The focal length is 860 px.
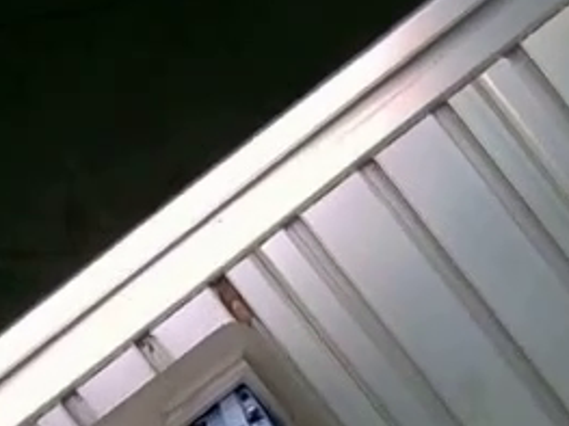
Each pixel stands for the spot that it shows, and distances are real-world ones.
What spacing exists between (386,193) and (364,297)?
45 millimetres

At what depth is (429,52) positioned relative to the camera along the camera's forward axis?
37.5cm

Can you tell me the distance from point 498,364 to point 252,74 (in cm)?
90.5

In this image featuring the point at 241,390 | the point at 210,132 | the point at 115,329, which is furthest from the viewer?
the point at 210,132

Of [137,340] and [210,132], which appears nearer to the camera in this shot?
[137,340]

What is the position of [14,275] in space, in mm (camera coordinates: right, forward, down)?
(-379, 1171, 88)

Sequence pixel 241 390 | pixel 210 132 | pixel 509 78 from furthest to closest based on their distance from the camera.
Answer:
1. pixel 210 132
2. pixel 509 78
3. pixel 241 390

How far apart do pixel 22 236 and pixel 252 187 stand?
0.884 m

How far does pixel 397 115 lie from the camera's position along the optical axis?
37.2cm

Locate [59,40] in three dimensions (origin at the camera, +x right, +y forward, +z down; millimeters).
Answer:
(-317, 1200, -242)

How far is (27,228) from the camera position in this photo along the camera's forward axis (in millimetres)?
1177

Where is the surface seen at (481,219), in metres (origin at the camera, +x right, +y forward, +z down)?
(0.083, 0.372, 0.003)

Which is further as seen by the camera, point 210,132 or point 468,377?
point 210,132

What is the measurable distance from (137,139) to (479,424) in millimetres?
905

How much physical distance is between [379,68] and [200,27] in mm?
888

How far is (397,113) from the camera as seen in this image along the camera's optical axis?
372 mm

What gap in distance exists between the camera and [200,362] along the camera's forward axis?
349 mm

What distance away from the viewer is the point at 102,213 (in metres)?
1.188

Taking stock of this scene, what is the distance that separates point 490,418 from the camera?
1.200ft

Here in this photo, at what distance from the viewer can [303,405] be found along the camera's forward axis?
356mm

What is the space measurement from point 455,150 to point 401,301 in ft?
0.225

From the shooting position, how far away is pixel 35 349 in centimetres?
35.0

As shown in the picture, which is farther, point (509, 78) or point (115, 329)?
point (509, 78)
